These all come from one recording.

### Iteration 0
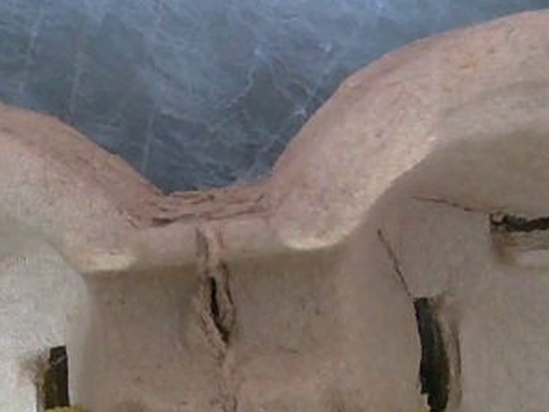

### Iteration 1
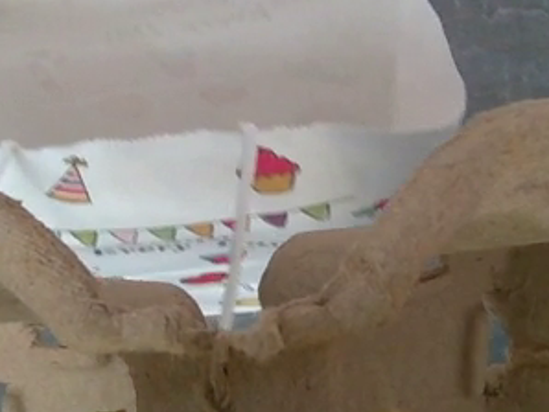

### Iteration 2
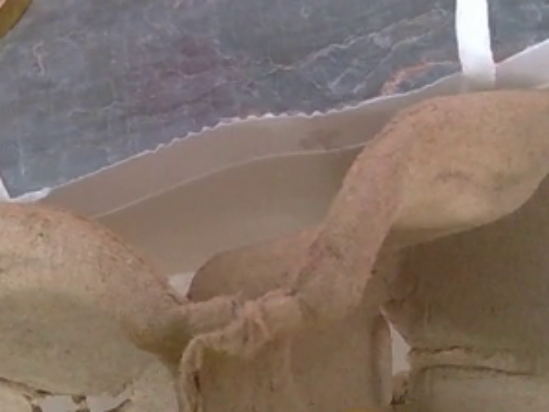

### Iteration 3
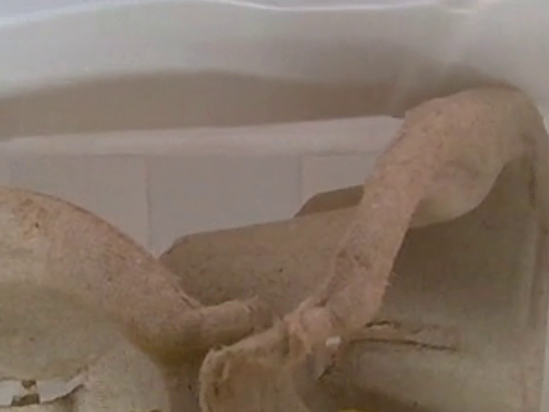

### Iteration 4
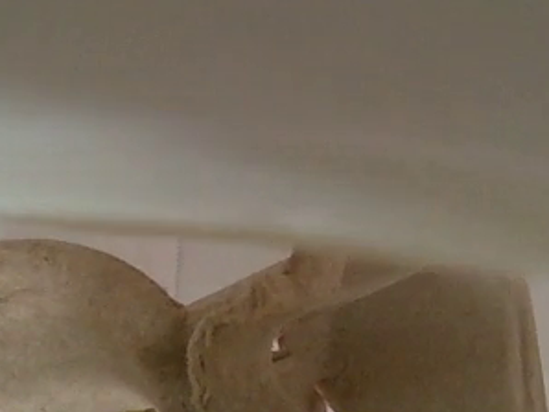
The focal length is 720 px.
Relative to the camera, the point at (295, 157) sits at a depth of 29 centimeters.
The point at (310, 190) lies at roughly 29 centimeters from the camera.
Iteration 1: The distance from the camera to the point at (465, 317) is 13 centimeters.
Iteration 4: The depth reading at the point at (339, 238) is 29 centimeters.
